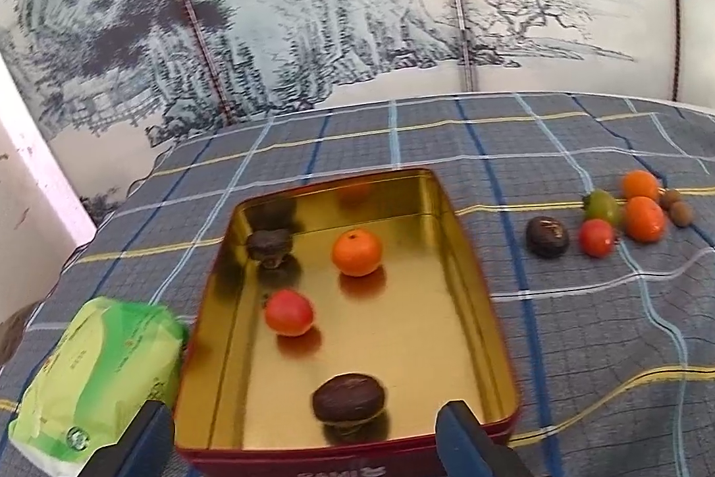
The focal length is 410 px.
In the photo, the green bag at <115, 360> appears, relative to the red tomato at <287, 312>, more to the left.
The way the dark brown fruit at <546, 235> must go, vertically in the frame, to land at the red tomato at <287, 312> is down.
If the robot picked up the dark brown fruit at <546, 235>, it would carry it to the red tomato at <287, 312> by moving it to the left in the frame.
The way the green bag at <115, 360> must go, vertically in the frame, to land at the dark brown fruit at <546, 235> is up.
